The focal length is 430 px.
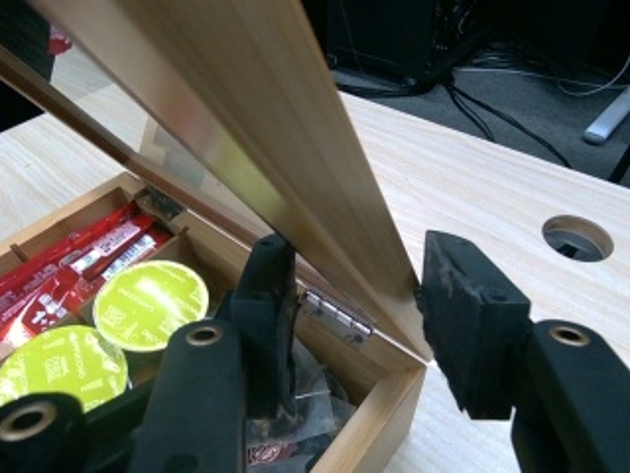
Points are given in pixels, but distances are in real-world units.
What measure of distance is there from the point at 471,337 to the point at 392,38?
1.74 metres

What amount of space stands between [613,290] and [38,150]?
538 millimetres

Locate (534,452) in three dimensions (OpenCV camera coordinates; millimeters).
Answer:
(35, 34, 67)

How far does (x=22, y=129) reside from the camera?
0.49 m

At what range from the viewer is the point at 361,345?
18.8 cm

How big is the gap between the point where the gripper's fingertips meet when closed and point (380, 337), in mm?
87

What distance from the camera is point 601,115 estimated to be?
1.53 metres

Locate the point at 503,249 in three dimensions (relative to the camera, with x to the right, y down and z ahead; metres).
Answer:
(0.143, 0.010, 0.321)

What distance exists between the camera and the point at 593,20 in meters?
1.38

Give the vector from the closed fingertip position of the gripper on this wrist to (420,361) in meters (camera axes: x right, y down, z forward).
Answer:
(0.034, 0.046, 0.067)

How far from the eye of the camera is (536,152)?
1439 mm

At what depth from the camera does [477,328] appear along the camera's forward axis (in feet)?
0.24

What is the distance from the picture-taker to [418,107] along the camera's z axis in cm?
168.1

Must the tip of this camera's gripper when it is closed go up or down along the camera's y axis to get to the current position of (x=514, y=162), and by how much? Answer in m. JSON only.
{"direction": "up", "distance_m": 0.075}

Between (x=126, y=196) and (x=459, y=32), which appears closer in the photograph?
(x=126, y=196)

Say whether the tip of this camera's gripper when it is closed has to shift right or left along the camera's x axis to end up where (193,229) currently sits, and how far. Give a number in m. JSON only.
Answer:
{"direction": "left", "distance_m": 0.079}

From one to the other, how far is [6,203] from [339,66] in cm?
160.9

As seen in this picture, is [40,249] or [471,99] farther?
[471,99]

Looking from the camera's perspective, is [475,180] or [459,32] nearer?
[475,180]

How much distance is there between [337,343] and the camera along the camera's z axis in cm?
19.4

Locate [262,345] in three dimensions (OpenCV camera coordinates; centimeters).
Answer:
(-0.9, 1.8, 7.3)

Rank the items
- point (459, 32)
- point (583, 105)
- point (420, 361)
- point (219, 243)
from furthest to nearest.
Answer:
point (459, 32)
point (583, 105)
point (219, 243)
point (420, 361)

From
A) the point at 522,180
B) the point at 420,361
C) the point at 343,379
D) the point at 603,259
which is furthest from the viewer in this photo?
the point at 522,180

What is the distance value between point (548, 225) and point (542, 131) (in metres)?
1.40

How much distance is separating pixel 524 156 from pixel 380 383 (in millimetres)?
314

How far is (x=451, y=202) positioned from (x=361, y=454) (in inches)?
9.89

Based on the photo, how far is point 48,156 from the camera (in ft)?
1.46
